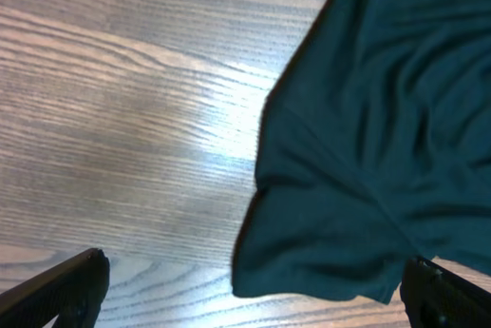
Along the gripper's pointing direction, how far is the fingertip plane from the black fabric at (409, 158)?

17.5 centimetres

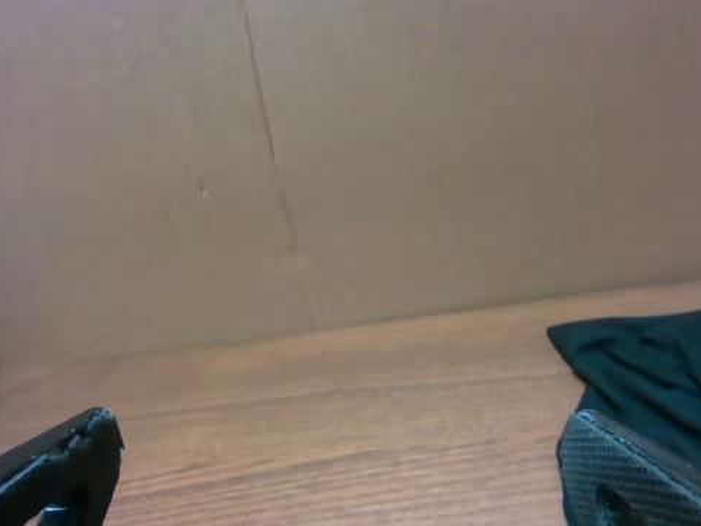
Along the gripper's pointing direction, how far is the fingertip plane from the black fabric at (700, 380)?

24.3 centimetres

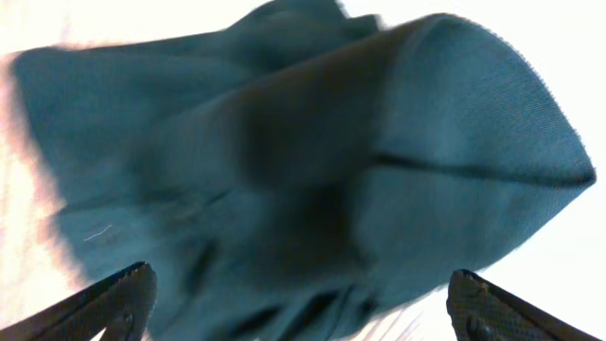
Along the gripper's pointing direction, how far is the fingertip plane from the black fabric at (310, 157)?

9.7 centimetres

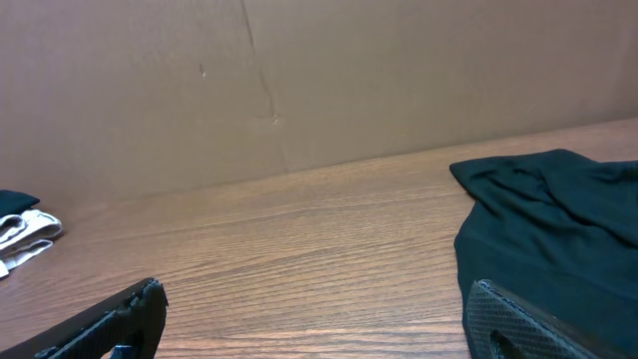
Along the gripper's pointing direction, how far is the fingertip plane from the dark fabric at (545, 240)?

20.8 centimetres

